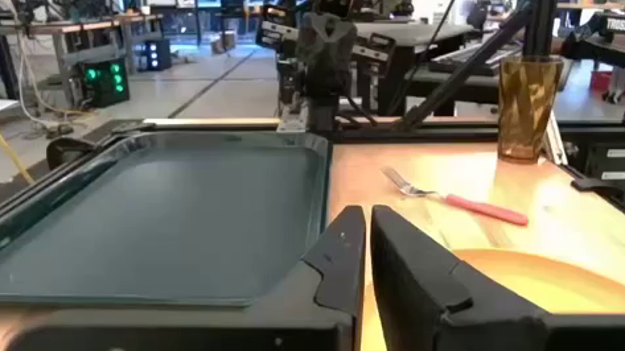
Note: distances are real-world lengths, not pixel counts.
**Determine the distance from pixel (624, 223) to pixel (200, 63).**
619.1 centimetres

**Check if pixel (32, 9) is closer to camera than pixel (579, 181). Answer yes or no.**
no

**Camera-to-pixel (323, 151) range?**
69.1 centimetres

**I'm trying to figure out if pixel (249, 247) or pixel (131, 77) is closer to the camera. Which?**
pixel (249, 247)

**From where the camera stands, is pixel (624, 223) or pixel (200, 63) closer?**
pixel (624, 223)

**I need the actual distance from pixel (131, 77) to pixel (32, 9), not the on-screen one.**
177.0 centimetres

